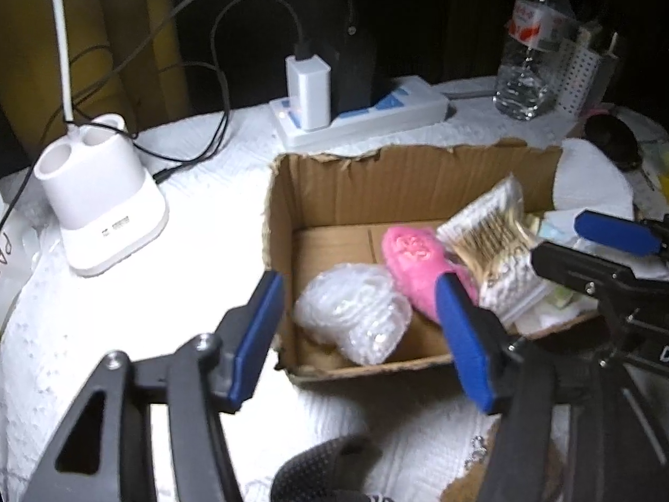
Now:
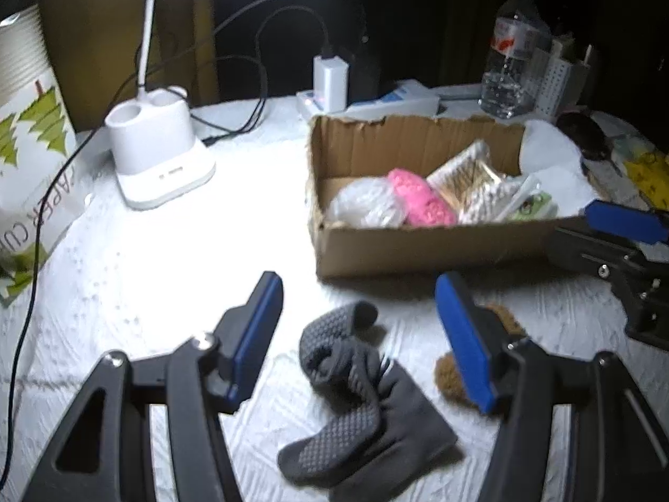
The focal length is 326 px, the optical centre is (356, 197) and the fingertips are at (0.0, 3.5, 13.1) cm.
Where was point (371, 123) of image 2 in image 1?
[361, 159]
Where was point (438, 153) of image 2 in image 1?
[452, 189]
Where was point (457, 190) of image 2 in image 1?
[480, 255]
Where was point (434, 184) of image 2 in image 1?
[447, 239]
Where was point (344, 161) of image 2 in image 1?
[326, 209]
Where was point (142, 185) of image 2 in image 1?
[83, 246]
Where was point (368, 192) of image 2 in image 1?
[354, 296]
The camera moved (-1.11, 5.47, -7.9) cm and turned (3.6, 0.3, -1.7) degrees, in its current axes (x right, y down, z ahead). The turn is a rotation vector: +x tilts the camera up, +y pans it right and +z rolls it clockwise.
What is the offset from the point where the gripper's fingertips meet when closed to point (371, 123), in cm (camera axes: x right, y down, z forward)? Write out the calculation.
In image 1: (361, 159)
Lens distortion: small
Corrected for the turn = (361, 159) rotated by (-3.6, -0.3, 1.7) degrees = (360, 180)
Disparity in y = 180 - 123 = 57 px
Pixels from centre = 180 - 197 = -17 px
Depth = (focal length * move down - pixels from centre * move ahead) / disparity = (326 * 5.47 - (-17) * (-7.9)) / 57 = (1783.22 - 134.3) / 57 = 1648.92 / 57 = 28.9 cm
Right of the camera = (x - centre x) * depth / focal length = (371 - 356) * 28.9 / 326 = 1.3 cm
Down from the camera = (y - centre y) * depth / focal length = (123 - 197) * 28.9 / 326 = -6.6 cm
From the fingertips = (right, down, depth) - fingertips = (1.3, -6.6, 28.9) - (0.0, 3.5, 13.1) = (1.3, -10.1, 15.8) cm
If I closed now, would that point be between the fingertips? no
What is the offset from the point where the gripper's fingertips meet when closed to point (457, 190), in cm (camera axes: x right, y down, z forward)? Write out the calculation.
In image 1: (480, 255)
Lens distortion: small
Corrected for the turn = (480, 255) rotated by (-3.6, -0.3, 1.7) degrees = (478, 280)
Disparity in y = 280 - 190 = 90 px
Pixels from centre = 280 - 197 = 83 px
Depth = (focal length * move down - pixels from centre * move ahead) / disparity = (326 * 5.47 - 83 * (-7.9)) / 90 = (1783.22 - (-655.7)) / 90 = 2438.92 / 90 = 27.1 cm
Right of the camera ≈ 8.7 cm
Down from the camera ≈ -0.6 cm
From the fingertips = (right, down, depth) - fingertips = (8.7, -0.6, 27.1) - (0.0, 3.5, 13.1) = (8.7, -4.1, 14.0) cm
If I closed now, would that point be between the fingertips? no
